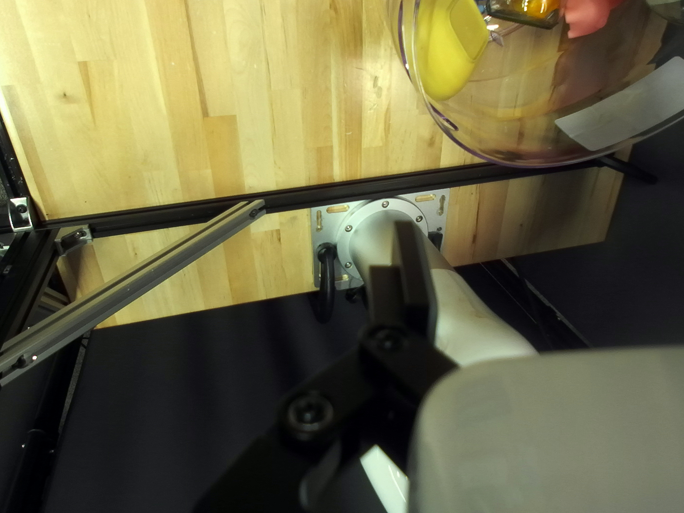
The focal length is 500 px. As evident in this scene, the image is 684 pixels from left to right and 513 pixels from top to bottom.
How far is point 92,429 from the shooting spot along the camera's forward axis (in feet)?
2.479

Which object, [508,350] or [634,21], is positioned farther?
[634,21]

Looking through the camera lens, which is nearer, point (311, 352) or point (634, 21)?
point (634, 21)

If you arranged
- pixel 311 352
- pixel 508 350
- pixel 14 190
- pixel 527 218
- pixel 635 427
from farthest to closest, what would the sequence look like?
1. pixel 311 352
2. pixel 527 218
3. pixel 14 190
4. pixel 508 350
5. pixel 635 427

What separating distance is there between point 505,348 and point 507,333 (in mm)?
15

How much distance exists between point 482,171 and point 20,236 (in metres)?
0.537

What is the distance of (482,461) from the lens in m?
0.065

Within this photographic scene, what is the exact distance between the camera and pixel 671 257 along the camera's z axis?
0.685 m

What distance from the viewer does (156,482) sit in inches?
26.95

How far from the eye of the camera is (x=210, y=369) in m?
0.849

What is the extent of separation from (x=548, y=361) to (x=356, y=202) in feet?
1.812

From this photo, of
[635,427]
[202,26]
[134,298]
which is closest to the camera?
[635,427]

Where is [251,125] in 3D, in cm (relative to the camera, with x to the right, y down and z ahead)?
(-9.8, -14.4, 55.3)

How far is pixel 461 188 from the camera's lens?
66.5 cm

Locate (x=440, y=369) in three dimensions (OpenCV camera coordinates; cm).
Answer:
(1.8, 2.1, 9.3)

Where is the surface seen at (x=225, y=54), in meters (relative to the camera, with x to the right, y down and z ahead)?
(-0.117, -0.204, 0.509)

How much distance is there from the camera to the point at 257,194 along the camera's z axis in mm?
594

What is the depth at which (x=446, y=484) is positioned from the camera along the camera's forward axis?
2.49 inches

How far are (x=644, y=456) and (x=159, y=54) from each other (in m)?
0.530

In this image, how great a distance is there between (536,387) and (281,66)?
20.22 inches

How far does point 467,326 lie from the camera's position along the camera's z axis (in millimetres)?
424

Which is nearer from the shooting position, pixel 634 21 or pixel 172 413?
pixel 634 21

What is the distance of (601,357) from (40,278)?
50.2 centimetres
